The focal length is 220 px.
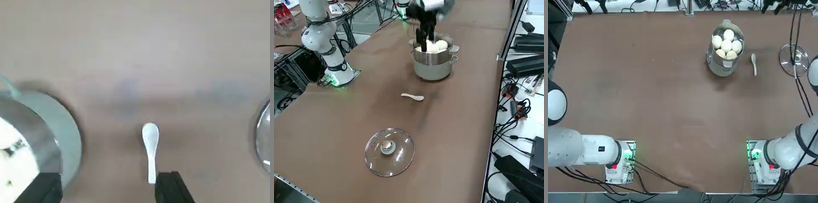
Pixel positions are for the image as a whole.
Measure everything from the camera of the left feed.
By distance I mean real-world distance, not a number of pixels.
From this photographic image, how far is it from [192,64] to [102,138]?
25.6cm

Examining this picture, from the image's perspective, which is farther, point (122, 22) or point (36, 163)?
point (122, 22)

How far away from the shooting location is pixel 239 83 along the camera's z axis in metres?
0.48

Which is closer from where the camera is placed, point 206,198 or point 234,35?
point 234,35

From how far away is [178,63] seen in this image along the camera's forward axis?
1.565 feet

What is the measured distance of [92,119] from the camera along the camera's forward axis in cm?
49.6

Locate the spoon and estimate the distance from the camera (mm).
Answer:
[149, 149], 489 mm

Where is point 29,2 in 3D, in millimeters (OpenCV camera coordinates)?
(-229, -216, 471)

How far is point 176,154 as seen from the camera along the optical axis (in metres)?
0.50

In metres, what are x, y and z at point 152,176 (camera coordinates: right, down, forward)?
(0.039, 0.172, 0.501)

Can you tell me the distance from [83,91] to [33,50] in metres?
0.14

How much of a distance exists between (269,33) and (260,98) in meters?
0.13

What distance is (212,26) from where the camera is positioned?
1.530 ft

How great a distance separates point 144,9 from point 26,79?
0.30m

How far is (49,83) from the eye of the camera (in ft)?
1.61

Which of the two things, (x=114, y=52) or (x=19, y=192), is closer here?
(x=19, y=192)

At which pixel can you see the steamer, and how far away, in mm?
(68, 139), 417 mm

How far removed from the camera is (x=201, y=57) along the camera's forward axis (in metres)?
0.47

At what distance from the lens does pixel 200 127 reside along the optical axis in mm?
491
